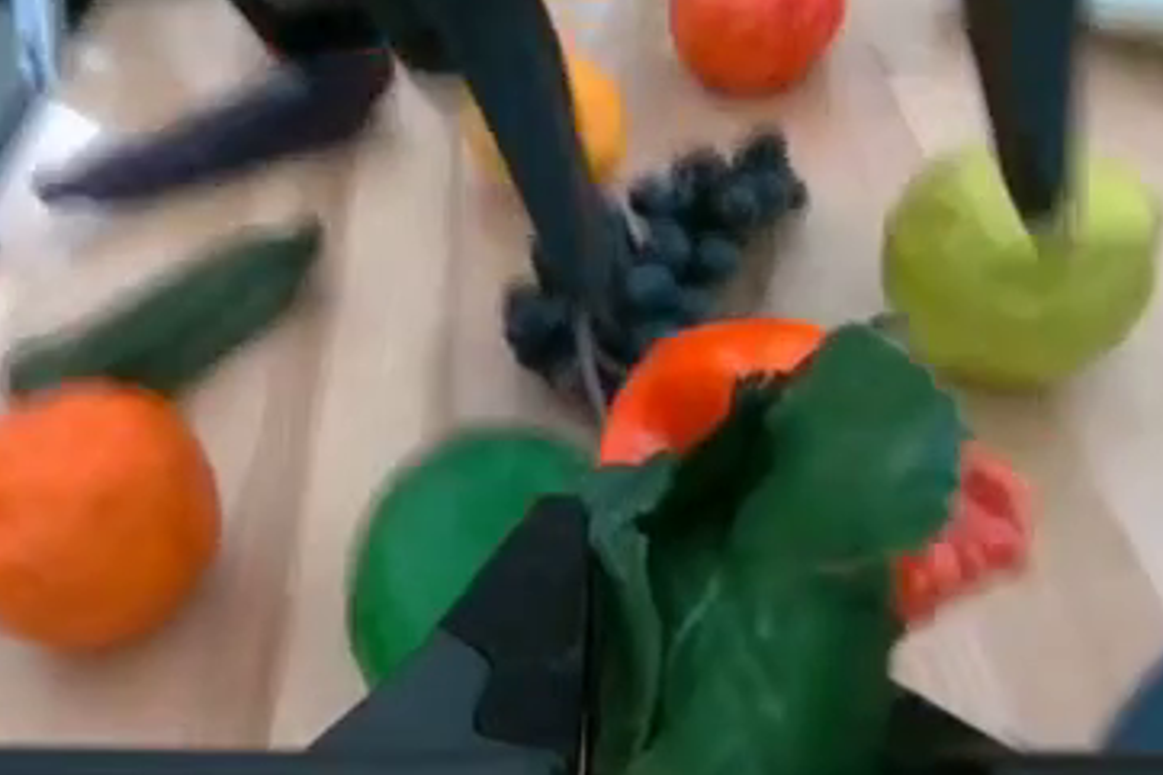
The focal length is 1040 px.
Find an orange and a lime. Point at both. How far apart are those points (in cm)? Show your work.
Orange: pixel (81, 506), depth ≈ 26.5 cm
Lime: pixel (461, 493), depth ≈ 25.0 cm
Offset in the image plane ≈ 9.7 cm
Depth offset = 26.5 - 25.0 = 1.5 cm
Total distance = √(offset in the image plane² + depth offset²) = √(9.7² + 1.5²) = 9.8 cm
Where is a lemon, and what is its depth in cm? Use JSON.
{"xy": [1020, 303], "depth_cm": 28.7}
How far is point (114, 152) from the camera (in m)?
0.453
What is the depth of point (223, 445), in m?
0.351
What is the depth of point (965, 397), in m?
0.320
